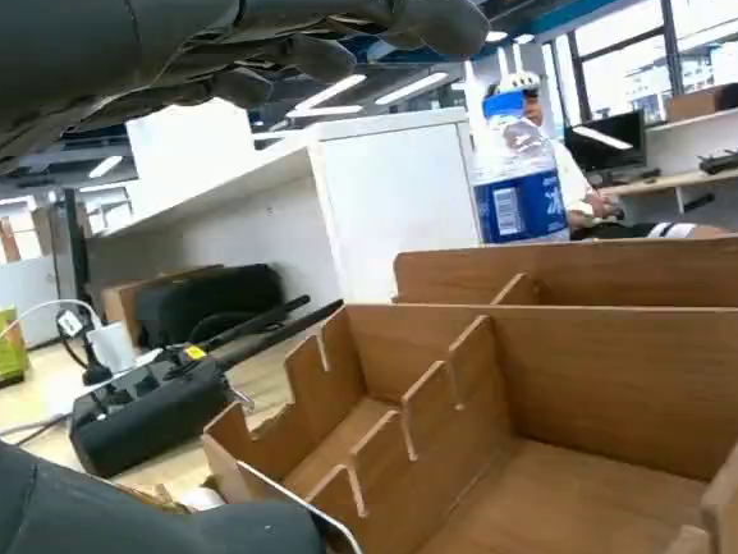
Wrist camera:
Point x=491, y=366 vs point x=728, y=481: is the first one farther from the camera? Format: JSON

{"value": true}

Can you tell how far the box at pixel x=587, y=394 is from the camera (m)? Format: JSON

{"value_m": 0.193}

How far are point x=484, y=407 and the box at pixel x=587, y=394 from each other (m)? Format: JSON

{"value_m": 0.038}

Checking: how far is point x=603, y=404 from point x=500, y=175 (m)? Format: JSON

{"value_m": 0.277}

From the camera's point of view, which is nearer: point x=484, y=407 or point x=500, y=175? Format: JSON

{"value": "point x=484, y=407"}

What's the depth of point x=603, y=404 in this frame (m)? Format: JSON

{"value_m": 0.190}

